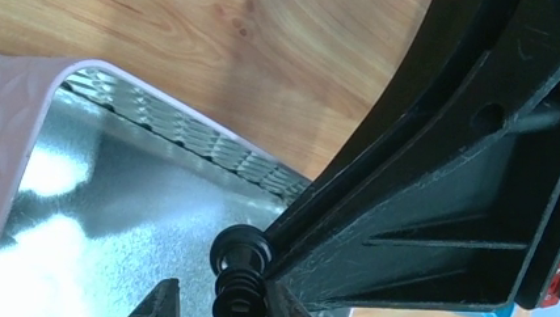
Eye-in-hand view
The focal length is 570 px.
point (148,28) observed depth: 7.9 inches.
camera range to point (51,29): 6.8 inches.
point (405,46) z distance from camera: 14.2 inches.
point (51,271) depth estimate: 7.0 inches.
point (51,29) to point (463,146) dist: 4.9 inches.
